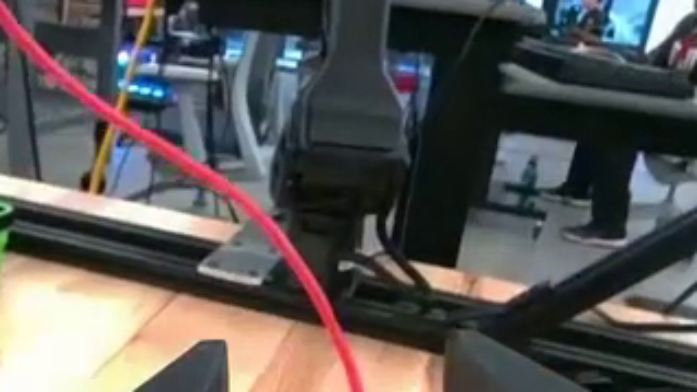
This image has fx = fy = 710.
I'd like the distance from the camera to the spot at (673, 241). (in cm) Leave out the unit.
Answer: 46.5
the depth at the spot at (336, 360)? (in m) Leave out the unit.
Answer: 0.470
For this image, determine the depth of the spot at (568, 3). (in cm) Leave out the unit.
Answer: 496.2
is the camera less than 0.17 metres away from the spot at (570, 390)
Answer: yes
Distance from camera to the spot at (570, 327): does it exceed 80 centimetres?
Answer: no
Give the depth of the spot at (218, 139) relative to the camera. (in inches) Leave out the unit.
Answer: 91.2
